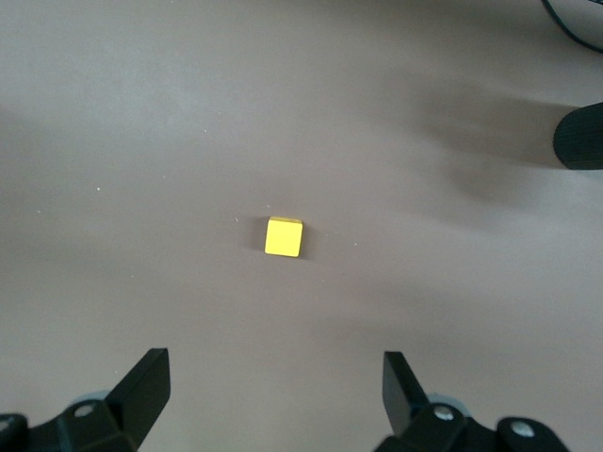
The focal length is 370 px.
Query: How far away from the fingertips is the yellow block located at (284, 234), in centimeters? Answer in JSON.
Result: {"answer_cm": 36.8}
